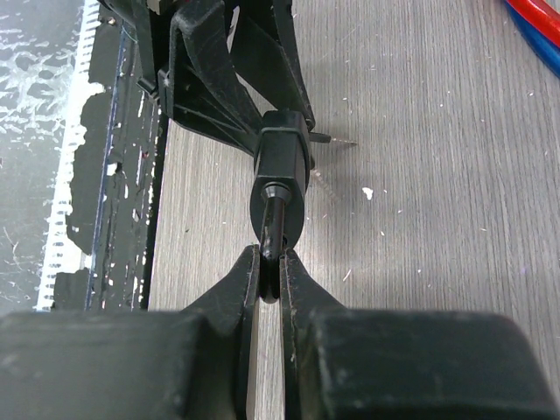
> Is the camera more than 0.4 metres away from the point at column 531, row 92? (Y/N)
N
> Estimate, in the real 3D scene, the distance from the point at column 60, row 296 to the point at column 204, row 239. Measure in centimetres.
It's about 16.6 centimetres.
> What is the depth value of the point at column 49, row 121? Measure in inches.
I'd estimate 15.4 inches.
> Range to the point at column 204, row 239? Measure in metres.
It's 0.302 metres away.
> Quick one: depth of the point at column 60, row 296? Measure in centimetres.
Roughly 33.8 centimetres from the viewpoint.
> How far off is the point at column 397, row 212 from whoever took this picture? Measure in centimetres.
About 25.4 centimetres from the camera.
